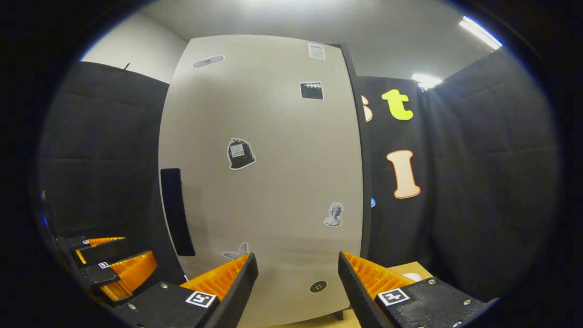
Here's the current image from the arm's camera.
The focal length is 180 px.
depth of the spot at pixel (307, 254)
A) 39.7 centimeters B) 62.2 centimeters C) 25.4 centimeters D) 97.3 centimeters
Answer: C
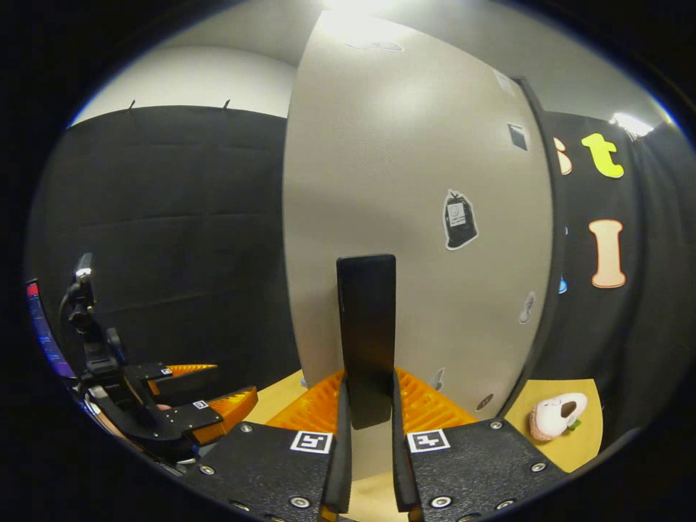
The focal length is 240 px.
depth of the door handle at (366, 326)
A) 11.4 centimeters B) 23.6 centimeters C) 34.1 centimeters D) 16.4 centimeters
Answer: A
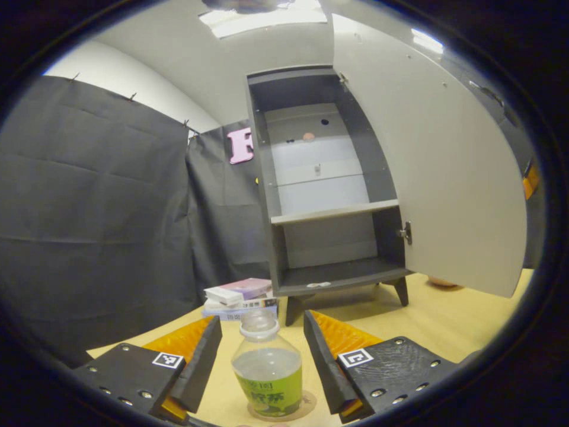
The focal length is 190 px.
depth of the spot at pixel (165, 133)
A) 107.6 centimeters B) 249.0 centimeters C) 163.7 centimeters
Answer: A
